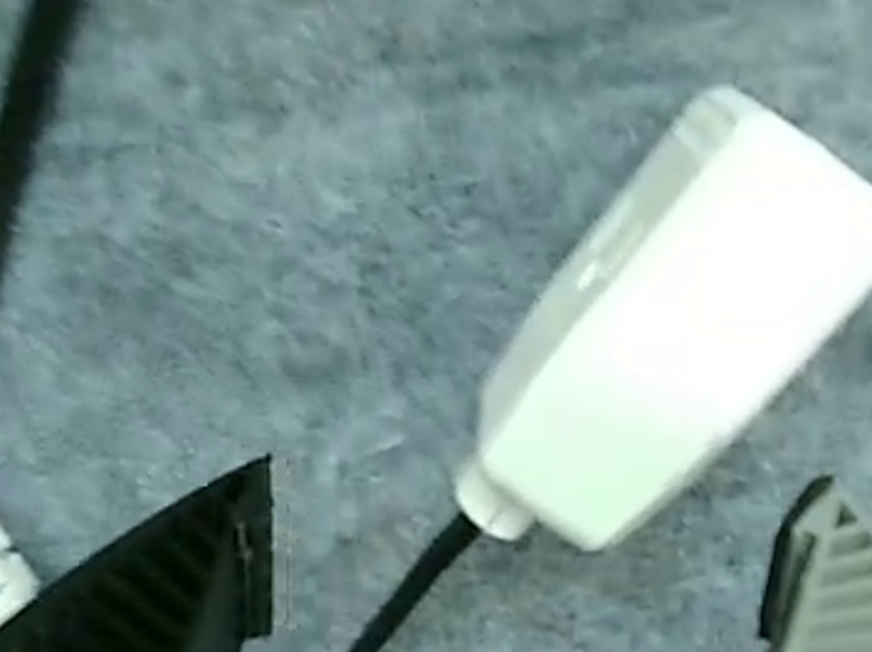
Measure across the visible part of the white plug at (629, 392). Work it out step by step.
Actual size: about 5.5 cm
Edges: (518, 535), (822, 145)
Size in pixels = sqrt((822 - 518)^2 + (535 - 145)^2) = 494 px
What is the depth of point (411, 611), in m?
0.154
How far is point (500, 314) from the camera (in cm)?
13.9
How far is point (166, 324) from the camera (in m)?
0.148
